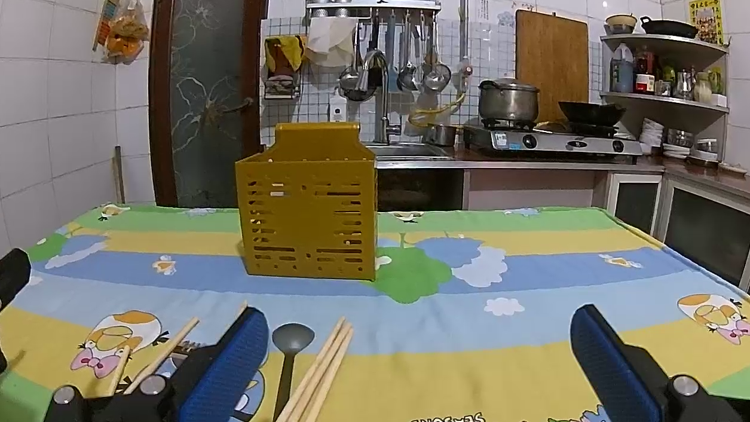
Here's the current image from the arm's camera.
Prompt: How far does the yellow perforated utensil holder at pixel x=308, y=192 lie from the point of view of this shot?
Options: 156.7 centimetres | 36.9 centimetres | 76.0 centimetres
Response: 36.9 centimetres

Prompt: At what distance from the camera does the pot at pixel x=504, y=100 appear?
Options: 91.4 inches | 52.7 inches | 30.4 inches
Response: 52.7 inches

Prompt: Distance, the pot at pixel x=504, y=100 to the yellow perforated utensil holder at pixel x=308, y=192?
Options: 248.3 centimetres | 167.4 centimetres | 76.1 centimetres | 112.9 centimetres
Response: 112.9 centimetres

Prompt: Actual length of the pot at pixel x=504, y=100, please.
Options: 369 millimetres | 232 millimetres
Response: 232 millimetres

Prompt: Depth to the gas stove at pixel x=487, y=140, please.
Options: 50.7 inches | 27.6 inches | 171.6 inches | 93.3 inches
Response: 50.7 inches

